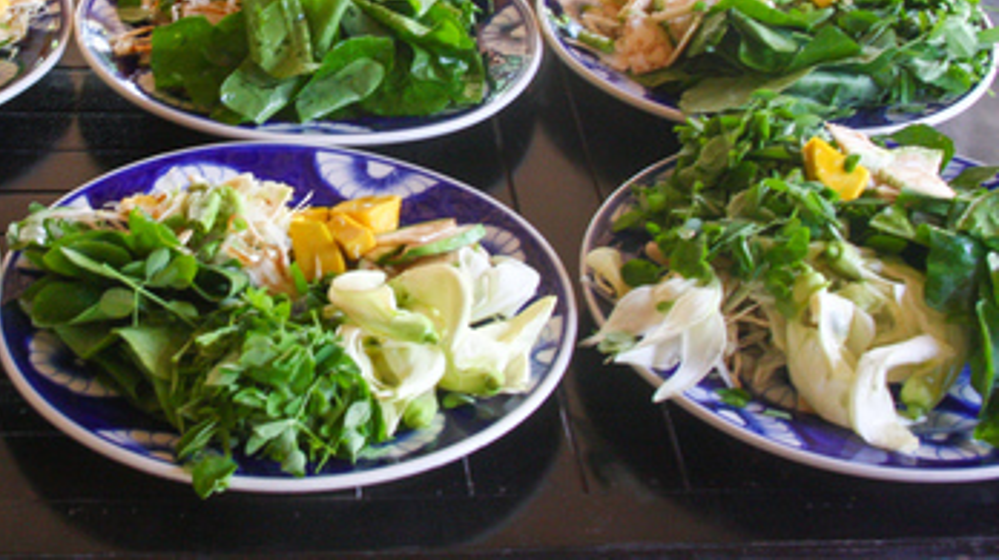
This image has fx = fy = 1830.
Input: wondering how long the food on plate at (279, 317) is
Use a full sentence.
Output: Lengthwise, the food on plate at (279, 317) comes in at around 9.4 inches.
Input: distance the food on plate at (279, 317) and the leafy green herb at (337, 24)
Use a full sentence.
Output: A straight line from the food on plate at (279, 317) to the leafy green herb at (337, 24) would be 9.6 inches long.
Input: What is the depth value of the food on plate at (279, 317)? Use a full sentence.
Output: The depth of the food on plate at (279, 317) is 32.6 inches.
